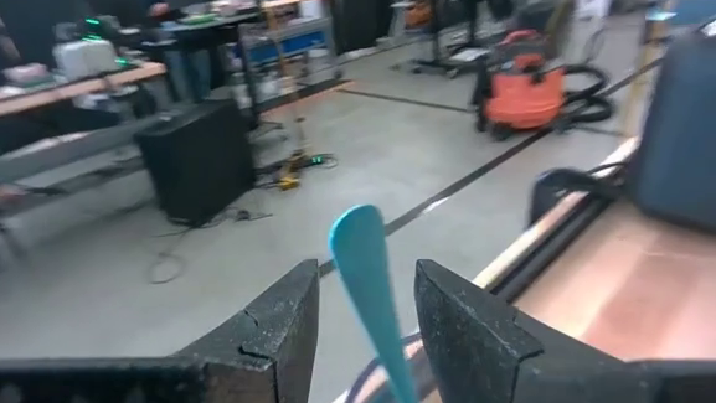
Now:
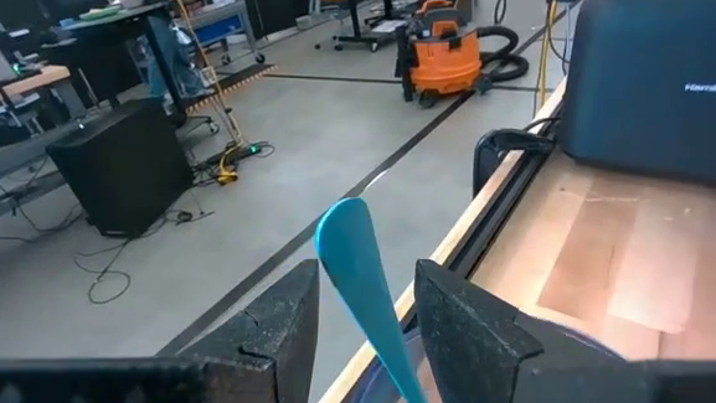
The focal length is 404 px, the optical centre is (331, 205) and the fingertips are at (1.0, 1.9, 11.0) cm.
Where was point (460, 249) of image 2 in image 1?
[501, 280]
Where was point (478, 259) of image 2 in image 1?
[518, 293]
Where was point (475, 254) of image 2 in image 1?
[516, 288]
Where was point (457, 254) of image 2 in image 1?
[497, 284]
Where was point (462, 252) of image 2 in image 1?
[502, 283]
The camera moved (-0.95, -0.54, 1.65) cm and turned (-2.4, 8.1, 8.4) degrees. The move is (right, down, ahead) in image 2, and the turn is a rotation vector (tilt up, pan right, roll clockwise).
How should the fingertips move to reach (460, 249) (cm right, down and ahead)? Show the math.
Same point in image 1: (501, 280)
Lens distortion: small
Without the rotation = (501, 280) rotated by (2.4, -8.1, -8.4) degrees = (444, 239)
Shift in x = 444 - 460 = -16 px
Pixels from centre = 444 - 331 = 113 px
Depth = (focal length * move right - pixels from centre * move ahead) / shift = (404 * (-0.95) - 113 * 1.65) / (-16) = (-383.8 - 186.45) / (-16) = -570.25 / (-16) = 35.6 cm
Right of the camera = (x - centre x) * depth / focal length = (460 - 331) * 35.6 / 404 = 11.4 cm
Down from the camera = (y - centre y) * depth / focal length = (249 - 205) * 35.6 / 404 = 3.9 cm
Offset = (right, down, depth) - fingertips = (11.4, 3.9, 35.6) - (1.0, 1.9, 11.0) = (10.4, 2.0, 24.6) cm
Would closing now pinch that exact spot? no
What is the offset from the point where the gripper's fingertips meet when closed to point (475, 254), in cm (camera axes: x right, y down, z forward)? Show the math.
Same point in image 1: (516, 288)
Lens distortion: small
Without the rotation = (516, 288) rotated by (2.4, -8.1, -8.4) degrees = (458, 244)
Shift in x = 458 - 475 = -17 px
Pixels from centre = 458 - 331 = 127 px
Depth = (focal length * move right - pixels from centre * move ahead) / shift = (404 * (-0.95) - 127 * 1.65) / (-17) = (-383.8 - 209.55) / (-17) = -593.35 / (-17) = 34.9 cm
Right of the camera ≈ 12.6 cm
Down from the camera ≈ 4.3 cm
Offset = (right, down, depth) - fingertips = (12.6, 4.3, 34.9) - (1.0, 1.9, 11.0) = (11.6, 2.4, 23.9) cm
Would closing now pinch that exact spot? no
